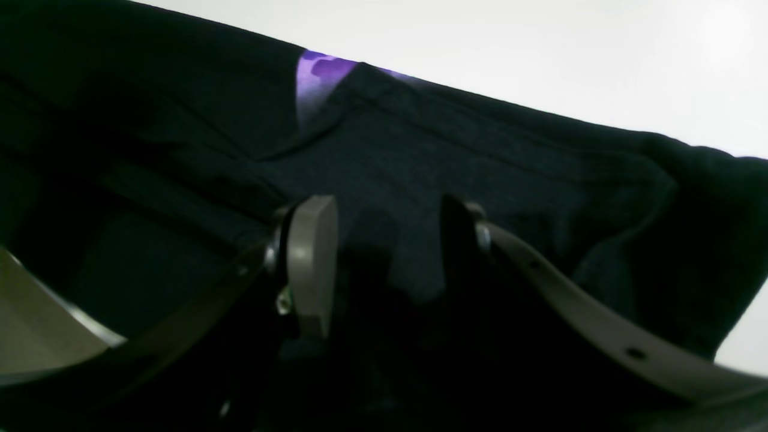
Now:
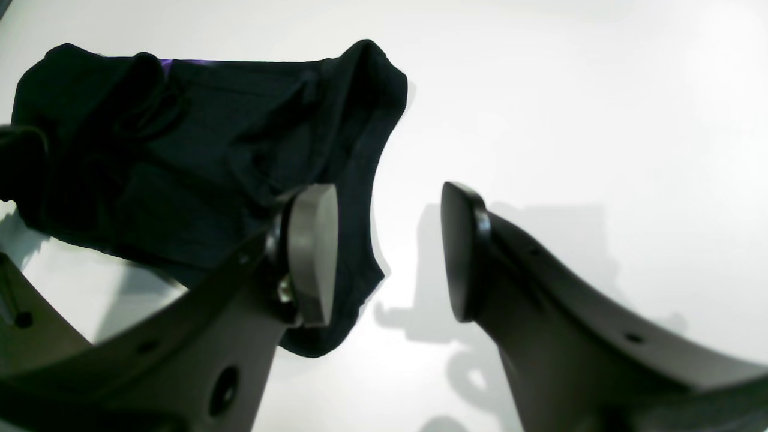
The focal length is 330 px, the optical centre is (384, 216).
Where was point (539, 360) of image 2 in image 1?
on the gripper
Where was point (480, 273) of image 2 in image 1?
on the gripper
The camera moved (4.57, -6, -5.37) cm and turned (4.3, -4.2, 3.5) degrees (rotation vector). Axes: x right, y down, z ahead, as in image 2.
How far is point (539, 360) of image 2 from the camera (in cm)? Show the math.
Match in image 1: it moves with the camera, so can't triangulate
Depth ≈ 6.8 cm
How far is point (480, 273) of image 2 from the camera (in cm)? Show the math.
Match in image 1: it moves with the camera, so can't triangulate
Depth ≈ 8.6 cm
